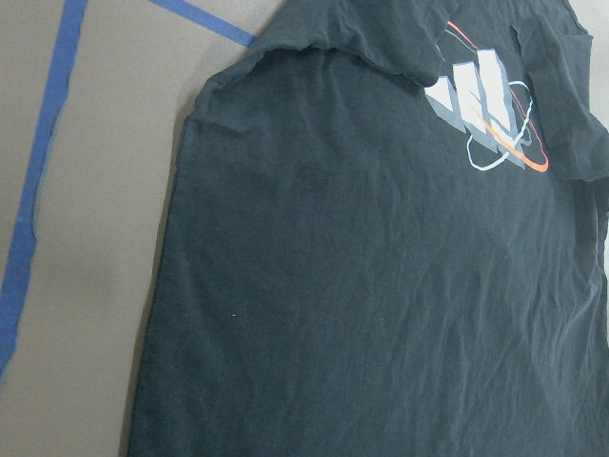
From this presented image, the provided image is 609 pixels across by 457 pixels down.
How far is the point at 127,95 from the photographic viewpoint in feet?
0.75

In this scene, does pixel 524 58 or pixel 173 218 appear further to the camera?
pixel 524 58

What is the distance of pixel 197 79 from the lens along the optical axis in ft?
0.83

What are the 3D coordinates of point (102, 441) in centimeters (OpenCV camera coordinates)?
(-9.4, 9.8, 20.5)

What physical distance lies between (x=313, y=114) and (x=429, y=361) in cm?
20.7

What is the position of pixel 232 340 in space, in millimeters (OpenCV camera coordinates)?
(-41, 61, 249)

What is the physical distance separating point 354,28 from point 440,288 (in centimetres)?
21.2

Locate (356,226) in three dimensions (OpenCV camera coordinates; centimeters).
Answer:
(3.6, -0.4, 31.4)

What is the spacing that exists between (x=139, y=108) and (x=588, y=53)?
62.4 centimetres

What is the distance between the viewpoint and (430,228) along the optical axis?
0.36 metres

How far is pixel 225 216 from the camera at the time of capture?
254mm

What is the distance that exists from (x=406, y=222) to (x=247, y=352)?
0.16 metres

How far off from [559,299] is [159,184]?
0.44m

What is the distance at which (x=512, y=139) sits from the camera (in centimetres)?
45.9

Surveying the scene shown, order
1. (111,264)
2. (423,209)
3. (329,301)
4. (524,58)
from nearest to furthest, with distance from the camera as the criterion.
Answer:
1. (111,264)
2. (329,301)
3. (423,209)
4. (524,58)

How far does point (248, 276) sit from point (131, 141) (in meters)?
0.10

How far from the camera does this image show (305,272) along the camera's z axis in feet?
0.93

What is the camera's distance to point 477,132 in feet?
1.38

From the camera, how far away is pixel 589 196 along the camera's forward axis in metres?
0.54

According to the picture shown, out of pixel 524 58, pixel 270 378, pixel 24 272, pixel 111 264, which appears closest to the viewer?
pixel 24 272

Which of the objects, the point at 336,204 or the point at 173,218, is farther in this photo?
the point at 336,204

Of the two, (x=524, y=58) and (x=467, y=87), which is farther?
(x=524, y=58)

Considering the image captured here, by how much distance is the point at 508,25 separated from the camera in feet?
1.59
